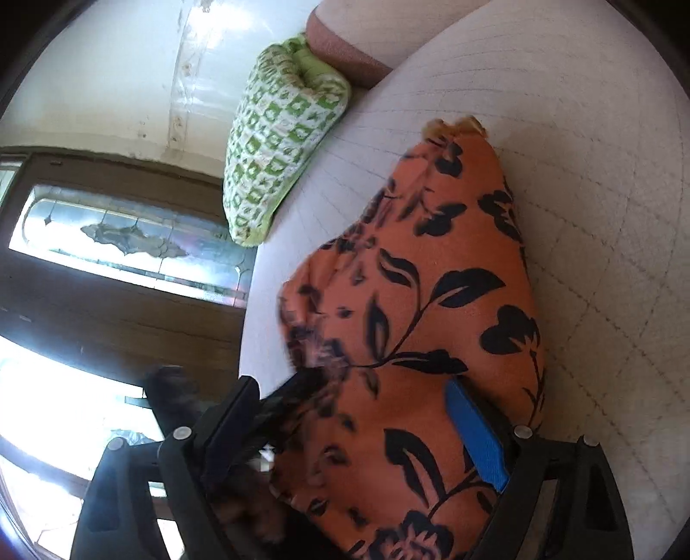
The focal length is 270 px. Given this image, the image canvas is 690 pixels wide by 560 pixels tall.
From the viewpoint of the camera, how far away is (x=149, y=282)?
850 mm

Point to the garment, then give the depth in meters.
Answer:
(431, 310), 0.126 meters

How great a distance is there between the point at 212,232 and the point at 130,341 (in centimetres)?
58.6

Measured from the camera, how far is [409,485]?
0.349 ft

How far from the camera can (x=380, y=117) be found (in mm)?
328

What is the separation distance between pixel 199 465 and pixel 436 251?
13.7 cm

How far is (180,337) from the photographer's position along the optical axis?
896 millimetres

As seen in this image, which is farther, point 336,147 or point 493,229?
point 336,147

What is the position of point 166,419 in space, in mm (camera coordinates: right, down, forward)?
(-142, 92, 159)

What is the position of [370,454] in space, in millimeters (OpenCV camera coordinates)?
(13, 85, 131)

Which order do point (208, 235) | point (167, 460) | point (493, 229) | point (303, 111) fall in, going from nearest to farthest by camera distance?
point (167, 460), point (493, 229), point (303, 111), point (208, 235)

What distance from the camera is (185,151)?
93.9 cm

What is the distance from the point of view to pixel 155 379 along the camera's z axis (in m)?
0.17

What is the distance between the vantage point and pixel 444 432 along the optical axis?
10.3cm

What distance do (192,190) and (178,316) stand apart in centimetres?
57.1

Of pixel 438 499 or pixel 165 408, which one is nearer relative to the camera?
pixel 438 499

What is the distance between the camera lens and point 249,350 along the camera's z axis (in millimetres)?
632

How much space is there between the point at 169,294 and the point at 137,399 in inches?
18.25
